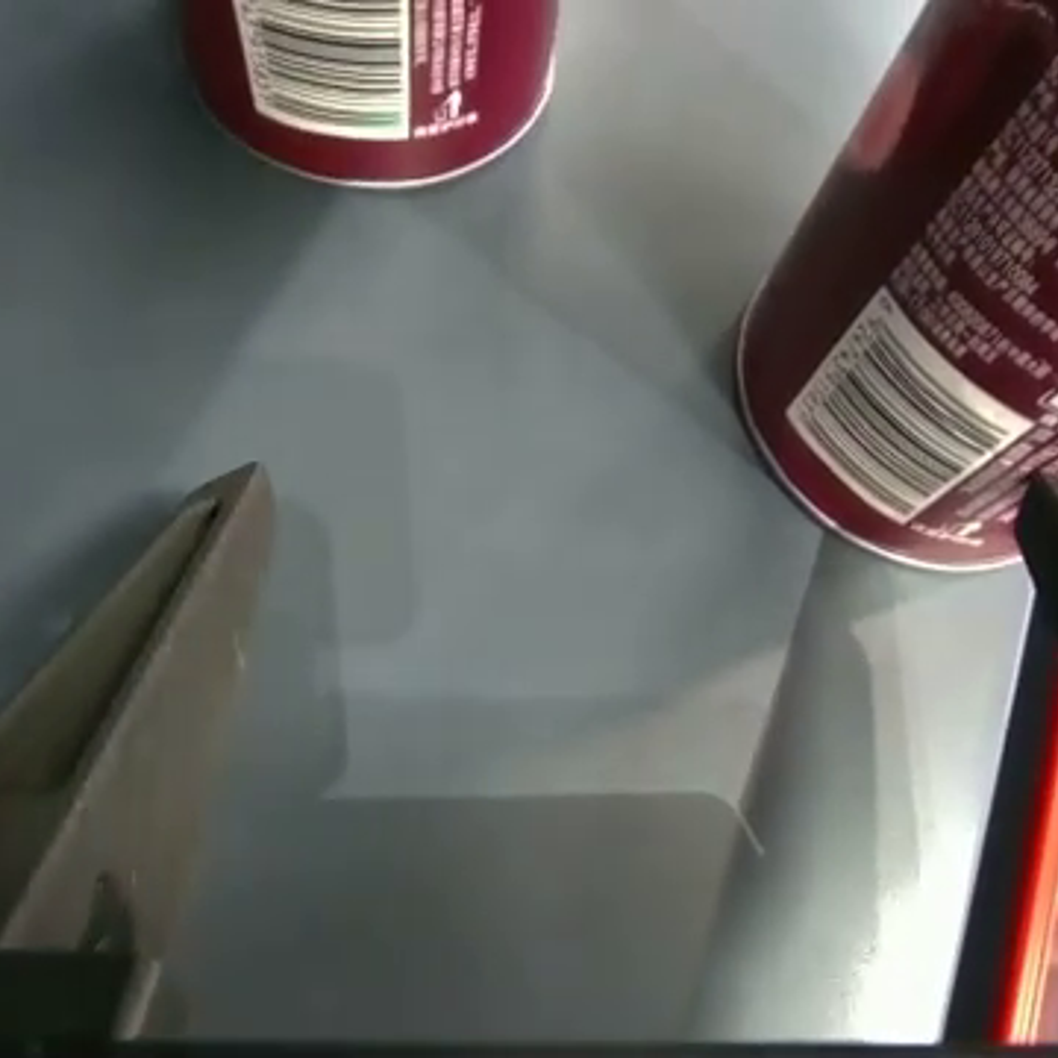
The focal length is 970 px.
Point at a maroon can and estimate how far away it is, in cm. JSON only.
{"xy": [377, 92], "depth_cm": 14.6}
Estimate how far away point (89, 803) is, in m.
0.078
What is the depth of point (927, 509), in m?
0.142
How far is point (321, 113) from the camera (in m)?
0.149
